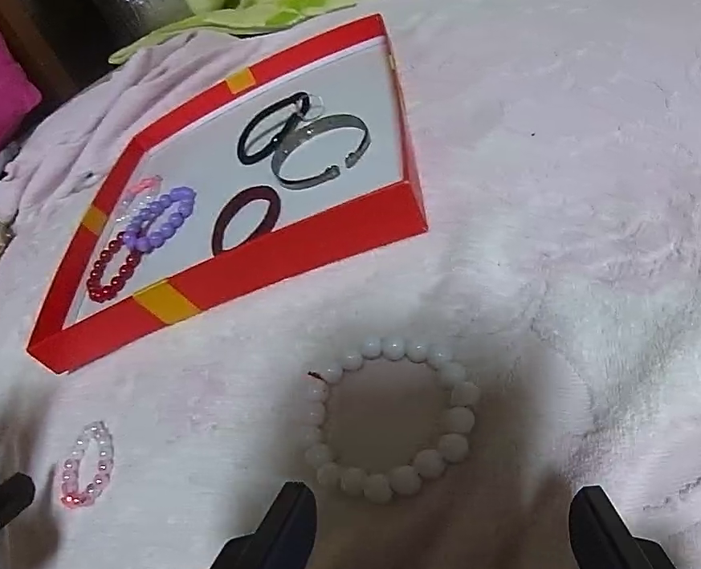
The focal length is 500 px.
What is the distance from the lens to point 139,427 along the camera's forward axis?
224mm

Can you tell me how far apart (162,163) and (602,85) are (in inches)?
14.02

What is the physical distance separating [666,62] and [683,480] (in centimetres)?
27.3

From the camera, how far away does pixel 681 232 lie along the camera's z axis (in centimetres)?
16.9

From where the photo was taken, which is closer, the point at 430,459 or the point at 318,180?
the point at 430,459

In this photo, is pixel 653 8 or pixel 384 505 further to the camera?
pixel 653 8

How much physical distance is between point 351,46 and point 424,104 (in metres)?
0.14

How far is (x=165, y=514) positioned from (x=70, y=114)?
0.69 m

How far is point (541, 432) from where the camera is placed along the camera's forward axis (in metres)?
0.14

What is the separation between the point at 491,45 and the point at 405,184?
8.35 inches

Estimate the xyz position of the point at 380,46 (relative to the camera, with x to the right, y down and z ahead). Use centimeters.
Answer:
(1.7, -20.3, 38.6)

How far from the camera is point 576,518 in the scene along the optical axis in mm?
90

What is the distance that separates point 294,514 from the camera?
0.324ft

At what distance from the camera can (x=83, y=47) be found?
910mm

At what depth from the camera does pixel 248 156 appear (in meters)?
0.33

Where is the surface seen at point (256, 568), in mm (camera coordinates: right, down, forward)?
(-19, 50, 78)

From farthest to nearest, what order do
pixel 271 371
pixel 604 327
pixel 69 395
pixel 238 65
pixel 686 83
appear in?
1. pixel 238 65
2. pixel 69 395
3. pixel 686 83
4. pixel 271 371
5. pixel 604 327

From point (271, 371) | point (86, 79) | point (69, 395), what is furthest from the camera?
point (86, 79)

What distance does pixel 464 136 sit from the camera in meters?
0.26

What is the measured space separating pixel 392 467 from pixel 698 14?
16.32 inches

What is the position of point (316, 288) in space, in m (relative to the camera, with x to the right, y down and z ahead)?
(-0.015, 0.002, 0.225)

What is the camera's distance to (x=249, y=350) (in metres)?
0.22

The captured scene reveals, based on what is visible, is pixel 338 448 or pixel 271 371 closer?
pixel 338 448
